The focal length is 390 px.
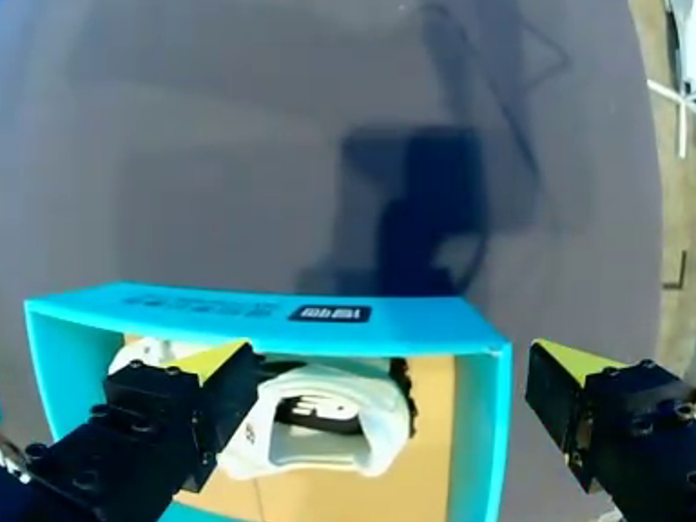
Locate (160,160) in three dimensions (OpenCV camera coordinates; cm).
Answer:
(-20.2, -9.8, 36.3)

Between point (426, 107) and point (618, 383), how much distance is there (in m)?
0.310

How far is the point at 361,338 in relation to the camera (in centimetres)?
22.2

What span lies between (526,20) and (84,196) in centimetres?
54.0

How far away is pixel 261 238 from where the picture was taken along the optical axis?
355 millimetres

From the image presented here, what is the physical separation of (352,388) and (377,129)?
0.224m

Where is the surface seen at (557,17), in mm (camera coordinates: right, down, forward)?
(221, -256, 303)

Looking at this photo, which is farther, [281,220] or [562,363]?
[281,220]

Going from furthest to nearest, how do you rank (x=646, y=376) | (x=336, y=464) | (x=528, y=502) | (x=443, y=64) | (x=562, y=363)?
(x=528, y=502) > (x=443, y=64) > (x=336, y=464) > (x=562, y=363) > (x=646, y=376)

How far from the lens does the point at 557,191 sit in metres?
0.322

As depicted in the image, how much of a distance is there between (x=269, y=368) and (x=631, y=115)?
0.434m

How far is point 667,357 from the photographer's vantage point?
40.53 inches

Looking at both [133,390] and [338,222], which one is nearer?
[133,390]

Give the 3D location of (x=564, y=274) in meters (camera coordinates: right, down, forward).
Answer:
(0.206, 0.019, 0.327)

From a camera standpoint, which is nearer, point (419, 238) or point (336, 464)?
point (336, 464)

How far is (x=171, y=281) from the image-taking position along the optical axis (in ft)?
1.216

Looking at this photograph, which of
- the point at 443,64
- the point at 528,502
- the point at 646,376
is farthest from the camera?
the point at 528,502

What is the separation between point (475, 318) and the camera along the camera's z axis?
0.862ft

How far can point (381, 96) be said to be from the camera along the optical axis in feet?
1.090

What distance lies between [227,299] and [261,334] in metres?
0.112

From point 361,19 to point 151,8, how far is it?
0.272 metres

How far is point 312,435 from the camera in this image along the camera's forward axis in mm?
303

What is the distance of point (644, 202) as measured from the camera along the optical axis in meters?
0.311
